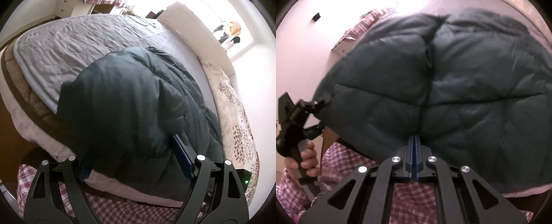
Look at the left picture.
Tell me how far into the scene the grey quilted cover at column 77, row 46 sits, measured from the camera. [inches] Roughly 7.0 inches.
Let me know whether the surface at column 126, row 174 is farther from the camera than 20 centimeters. no
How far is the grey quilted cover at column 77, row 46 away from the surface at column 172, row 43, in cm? 84.7 centimeters
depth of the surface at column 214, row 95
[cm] 80.4 centimeters or so.
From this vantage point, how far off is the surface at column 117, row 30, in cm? I'd estimate 30.5 centimeters.
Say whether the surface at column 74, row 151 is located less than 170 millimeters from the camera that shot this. yes
